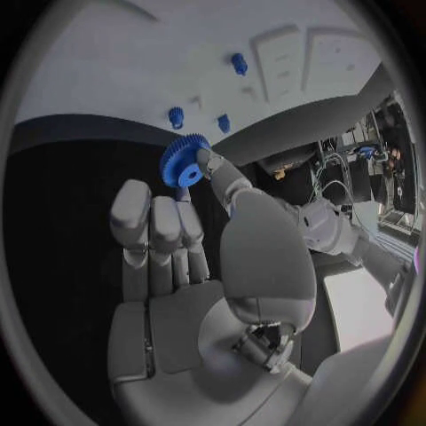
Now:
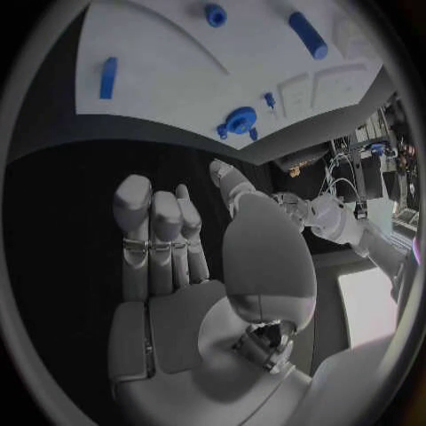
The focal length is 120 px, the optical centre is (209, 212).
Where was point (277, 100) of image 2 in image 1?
[251, 67]
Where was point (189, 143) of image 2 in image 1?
[142, 137]
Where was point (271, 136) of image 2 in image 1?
[249, 129]
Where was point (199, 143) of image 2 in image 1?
[155, 137]
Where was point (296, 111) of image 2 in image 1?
[282, 91]
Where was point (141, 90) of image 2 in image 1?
out of view
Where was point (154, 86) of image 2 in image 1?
out of view
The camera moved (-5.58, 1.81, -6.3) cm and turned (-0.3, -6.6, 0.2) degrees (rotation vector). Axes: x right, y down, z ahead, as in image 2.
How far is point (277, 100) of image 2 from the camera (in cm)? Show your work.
Same point in image 1: (251, 67)
Lens distortion: too large to triangulate
Estimated depth ≈ 15.5 cm
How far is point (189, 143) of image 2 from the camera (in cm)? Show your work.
Same point in image 1: (142, 137)
Lens distortion: too large to triangulate
Estimated depth ≈ 26.1 cm
